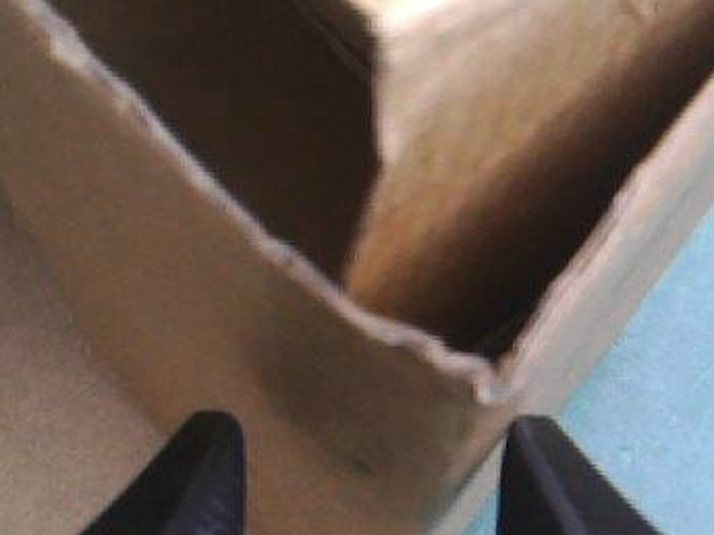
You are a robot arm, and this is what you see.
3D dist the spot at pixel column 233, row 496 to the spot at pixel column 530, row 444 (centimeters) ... 3.2
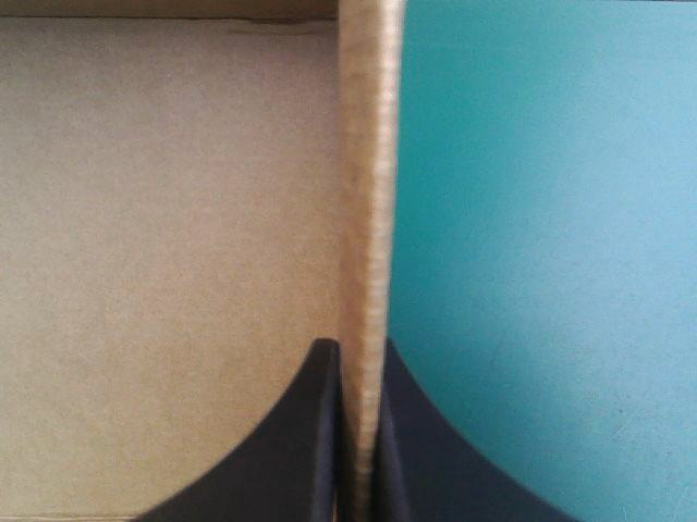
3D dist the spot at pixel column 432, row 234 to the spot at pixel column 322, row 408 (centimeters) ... 33.3
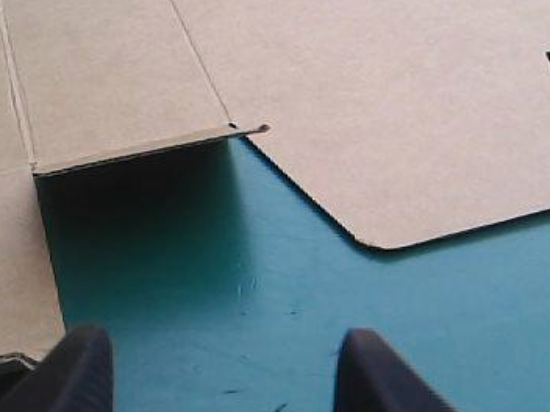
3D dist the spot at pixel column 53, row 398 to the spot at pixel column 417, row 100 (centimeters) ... 22.0
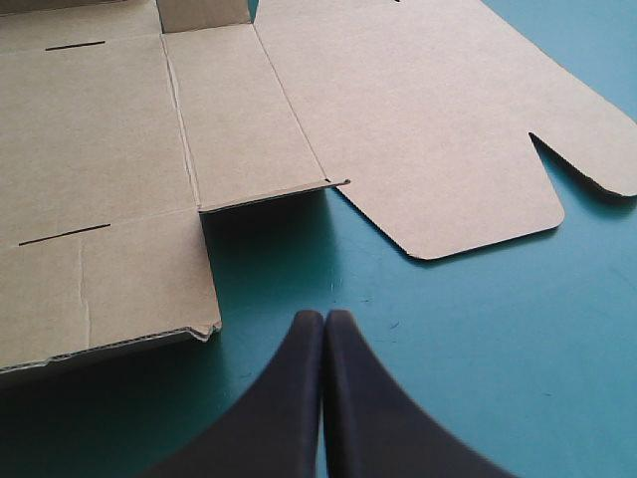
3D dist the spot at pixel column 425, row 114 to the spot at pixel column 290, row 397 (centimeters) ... 26.2
